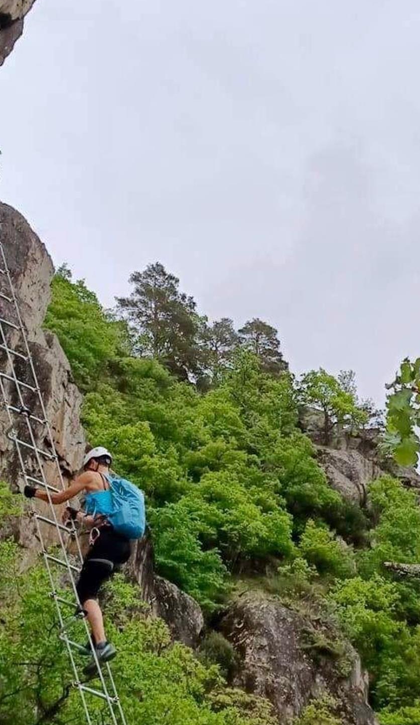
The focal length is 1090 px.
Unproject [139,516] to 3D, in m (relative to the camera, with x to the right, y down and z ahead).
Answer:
(-0.73, 1.60, 11.14)

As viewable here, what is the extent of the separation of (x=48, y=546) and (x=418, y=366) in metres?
16.6

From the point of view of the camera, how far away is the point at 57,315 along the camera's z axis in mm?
43483

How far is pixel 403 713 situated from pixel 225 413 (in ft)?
54.1

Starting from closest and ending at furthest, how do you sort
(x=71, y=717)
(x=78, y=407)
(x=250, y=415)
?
(x=71, y=717)
(x=78, y=407)
(x=250, y=415)

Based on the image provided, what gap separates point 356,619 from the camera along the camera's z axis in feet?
117

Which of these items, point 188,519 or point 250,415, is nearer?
point 188,519

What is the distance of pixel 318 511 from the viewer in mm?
45561

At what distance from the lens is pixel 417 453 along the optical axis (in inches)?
190

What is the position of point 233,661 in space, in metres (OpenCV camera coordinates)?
(0.67, 8.35, 29.96)

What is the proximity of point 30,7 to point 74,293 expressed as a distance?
81.7ft

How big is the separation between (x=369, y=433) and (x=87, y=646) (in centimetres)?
4649

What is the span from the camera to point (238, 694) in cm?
2554

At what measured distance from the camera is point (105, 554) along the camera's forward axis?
1124cm

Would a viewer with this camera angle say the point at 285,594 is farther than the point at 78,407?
Yes

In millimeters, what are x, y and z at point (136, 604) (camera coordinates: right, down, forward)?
(-1547, 5138, 22699)

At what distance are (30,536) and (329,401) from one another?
115 feet

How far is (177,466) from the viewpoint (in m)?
39.4

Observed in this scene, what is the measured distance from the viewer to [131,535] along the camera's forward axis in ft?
36.1

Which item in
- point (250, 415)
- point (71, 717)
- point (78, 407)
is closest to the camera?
point (71, 717)

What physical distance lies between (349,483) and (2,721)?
34.9m

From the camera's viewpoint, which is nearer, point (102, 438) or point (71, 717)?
point (71, 717)

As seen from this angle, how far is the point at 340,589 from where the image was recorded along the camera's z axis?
124ft
